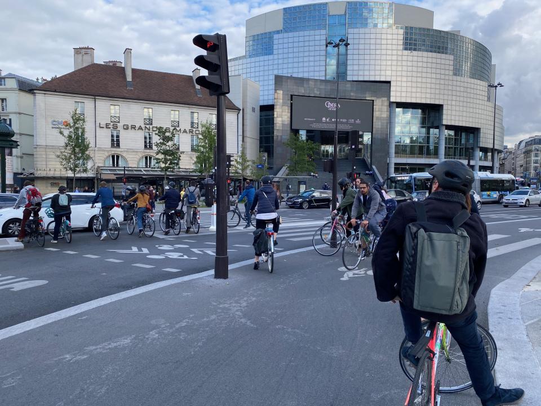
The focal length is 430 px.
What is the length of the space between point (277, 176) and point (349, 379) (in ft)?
171

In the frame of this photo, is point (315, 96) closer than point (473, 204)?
No

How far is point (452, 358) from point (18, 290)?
6.24 metres

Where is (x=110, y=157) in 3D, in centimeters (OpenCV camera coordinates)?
(-1732, -498, 4675)

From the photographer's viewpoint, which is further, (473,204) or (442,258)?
(473,204)

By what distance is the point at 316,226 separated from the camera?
1708 centimetres

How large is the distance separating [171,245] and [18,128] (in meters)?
55.3

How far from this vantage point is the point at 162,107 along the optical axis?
49.0 m

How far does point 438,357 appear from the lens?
3.11m

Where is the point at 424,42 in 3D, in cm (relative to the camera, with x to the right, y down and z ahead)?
(2380, -2493, 6681)

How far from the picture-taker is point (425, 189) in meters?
35.7

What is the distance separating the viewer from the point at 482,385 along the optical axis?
279 cm

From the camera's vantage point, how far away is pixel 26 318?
5246mm

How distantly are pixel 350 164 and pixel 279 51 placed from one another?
22067 mm

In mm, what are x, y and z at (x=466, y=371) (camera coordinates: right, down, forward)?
(1474, 1271, 3246)

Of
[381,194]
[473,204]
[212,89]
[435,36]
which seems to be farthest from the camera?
[435,36]

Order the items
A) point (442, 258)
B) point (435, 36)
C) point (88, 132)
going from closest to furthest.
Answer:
point (442, 258), point (88, 132), point (435, 36)

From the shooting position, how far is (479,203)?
33.3m

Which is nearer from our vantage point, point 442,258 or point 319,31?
point 442,258

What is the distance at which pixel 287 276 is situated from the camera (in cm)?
767

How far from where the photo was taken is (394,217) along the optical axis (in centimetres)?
266

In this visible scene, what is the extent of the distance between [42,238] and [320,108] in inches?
2097

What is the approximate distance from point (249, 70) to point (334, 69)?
1386 cm
